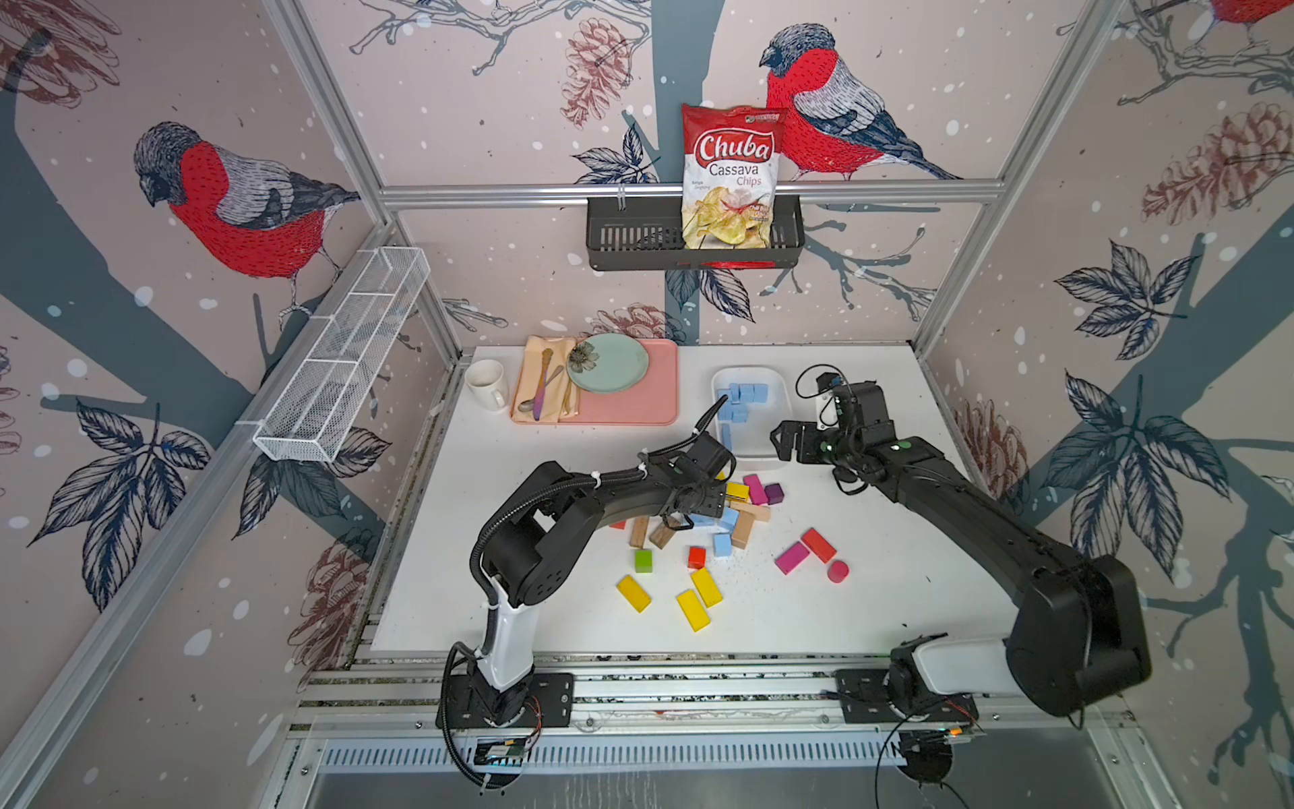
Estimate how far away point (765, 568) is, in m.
0.876
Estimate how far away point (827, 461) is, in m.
0.756
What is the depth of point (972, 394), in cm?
107.5
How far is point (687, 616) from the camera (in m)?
0.821
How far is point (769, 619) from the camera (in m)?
0.829
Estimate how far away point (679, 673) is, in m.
0.777
